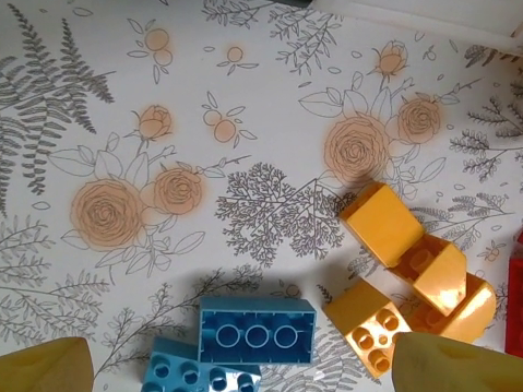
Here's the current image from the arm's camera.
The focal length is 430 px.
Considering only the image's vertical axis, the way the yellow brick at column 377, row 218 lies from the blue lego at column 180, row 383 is up.
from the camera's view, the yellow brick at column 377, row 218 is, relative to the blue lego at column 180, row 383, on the right.
